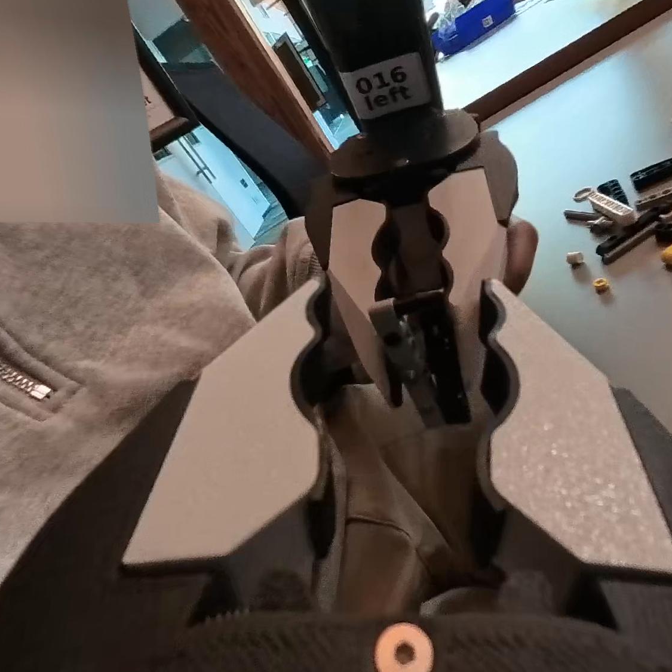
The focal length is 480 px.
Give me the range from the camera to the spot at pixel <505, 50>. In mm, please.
approx. 1084 mm
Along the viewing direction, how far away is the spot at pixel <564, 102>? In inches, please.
approx. 22.7 in
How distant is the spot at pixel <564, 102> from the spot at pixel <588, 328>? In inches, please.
approx. 19.0 in
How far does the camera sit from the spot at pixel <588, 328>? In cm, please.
approx. 23.7 cm
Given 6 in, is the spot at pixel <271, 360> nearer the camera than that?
yes
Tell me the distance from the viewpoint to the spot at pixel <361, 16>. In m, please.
approx. 0.194 m
